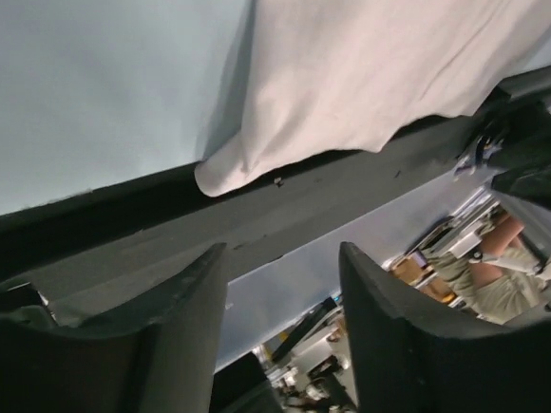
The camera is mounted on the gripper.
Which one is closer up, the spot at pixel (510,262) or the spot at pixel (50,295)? spot at pixel (50,295)
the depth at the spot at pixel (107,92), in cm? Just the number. 11.6
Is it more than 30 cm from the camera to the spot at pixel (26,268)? No
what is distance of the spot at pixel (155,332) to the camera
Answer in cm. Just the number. 6.6
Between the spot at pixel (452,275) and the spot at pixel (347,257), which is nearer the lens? spot at pixel (347,257)
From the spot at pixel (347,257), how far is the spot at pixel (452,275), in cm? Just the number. 163.5
